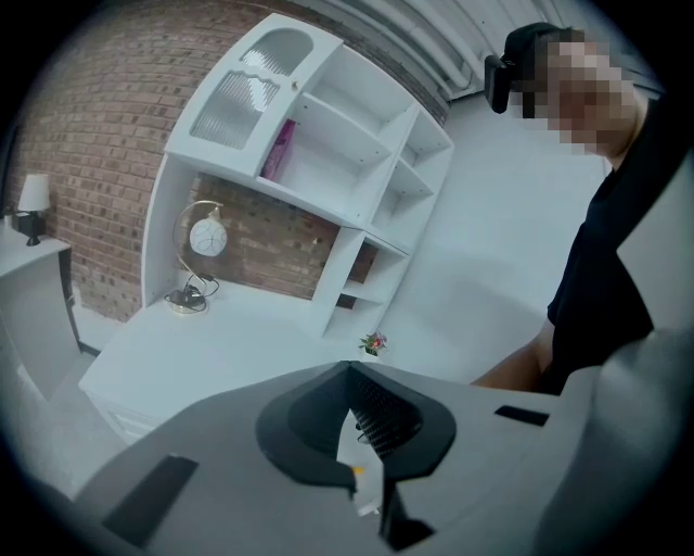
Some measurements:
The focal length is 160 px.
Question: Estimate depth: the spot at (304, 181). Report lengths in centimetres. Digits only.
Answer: 66.0

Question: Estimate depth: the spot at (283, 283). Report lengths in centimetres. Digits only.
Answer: 86.7

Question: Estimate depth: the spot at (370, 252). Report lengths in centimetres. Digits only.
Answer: 96.2

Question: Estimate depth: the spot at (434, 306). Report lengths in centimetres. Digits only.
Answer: 78.1

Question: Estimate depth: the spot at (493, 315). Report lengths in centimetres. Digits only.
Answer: 53.9

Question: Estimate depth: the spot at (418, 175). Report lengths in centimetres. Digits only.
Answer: 61.5

